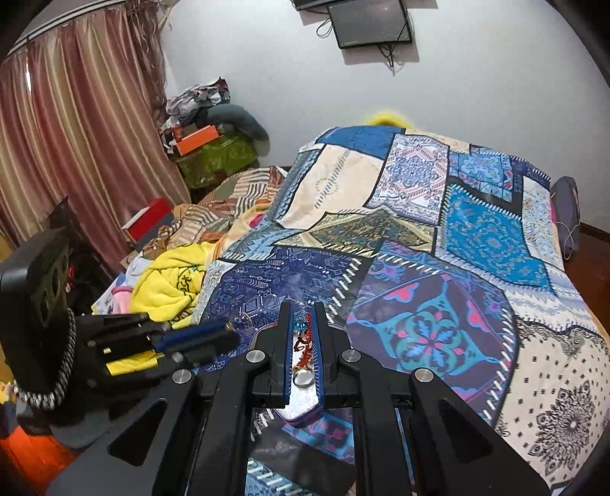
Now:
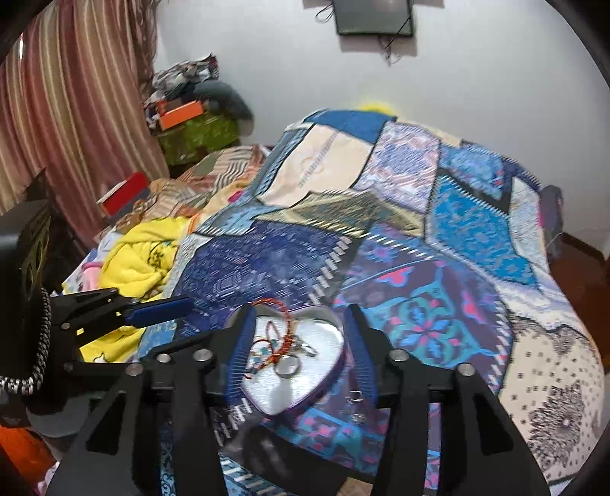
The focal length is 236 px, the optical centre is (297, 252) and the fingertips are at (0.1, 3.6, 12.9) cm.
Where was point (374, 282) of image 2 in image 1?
[383, 299]
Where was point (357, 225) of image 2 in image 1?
[368, 245]
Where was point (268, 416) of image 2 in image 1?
[288, 421]
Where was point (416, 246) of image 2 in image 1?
[424, 262]
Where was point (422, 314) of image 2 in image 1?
[428, 327]
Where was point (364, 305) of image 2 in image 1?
[374, 321]
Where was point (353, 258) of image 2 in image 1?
[364, 278]
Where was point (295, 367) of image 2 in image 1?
[311, 378]
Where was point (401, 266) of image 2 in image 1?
[408, 282]
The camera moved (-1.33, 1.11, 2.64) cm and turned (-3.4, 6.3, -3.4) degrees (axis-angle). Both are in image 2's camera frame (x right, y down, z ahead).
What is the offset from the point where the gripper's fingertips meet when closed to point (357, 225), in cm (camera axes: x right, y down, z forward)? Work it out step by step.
In image 1: (368, 245)
Lens distortion: too large to triangulate
Depth ≈ 28.4 cm
Right of the camera ≈ 7.4 cm
Down from the camera ≈ -3.3 cm
From the fingertips = (right, down, depth) − fingertips = (7.4, -3.3, 28.4) − (0.1, 3.6, 12.9) = (7.3, -6.9, 15.5) cm
Would closing now pinch that exact spot? no
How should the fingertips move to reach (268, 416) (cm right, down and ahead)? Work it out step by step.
In image 1: (288, 421)
Lens distortion: too large to triangulate
Depth ≈ 13.6 cm
Right of the camera ≈ -2.0 cm
Down from the camera ≈ 11.5 cm
From the fingertips = (right, down, depth) − fingertips = (-2.0, 11.5, 13.6) − (0.1, 3.6, 12.9) = (-2.1, 7.9, 0.7) cm
Would closing now pinch that exact spot? no
